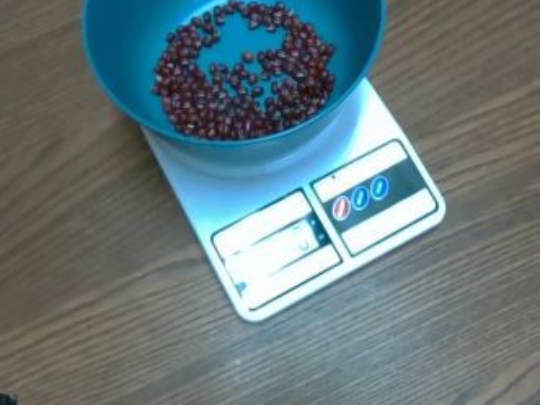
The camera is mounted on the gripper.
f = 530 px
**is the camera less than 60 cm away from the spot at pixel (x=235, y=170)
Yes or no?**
yes

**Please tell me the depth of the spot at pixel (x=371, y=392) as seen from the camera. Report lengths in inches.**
about 12.7 in

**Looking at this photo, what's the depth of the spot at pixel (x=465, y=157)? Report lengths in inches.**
about 14.7 in

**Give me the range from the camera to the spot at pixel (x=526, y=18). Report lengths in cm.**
about 41.0 cm

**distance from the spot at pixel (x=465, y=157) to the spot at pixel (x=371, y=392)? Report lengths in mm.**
about 175 mm

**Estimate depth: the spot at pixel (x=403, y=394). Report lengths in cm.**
about 32.1 cm

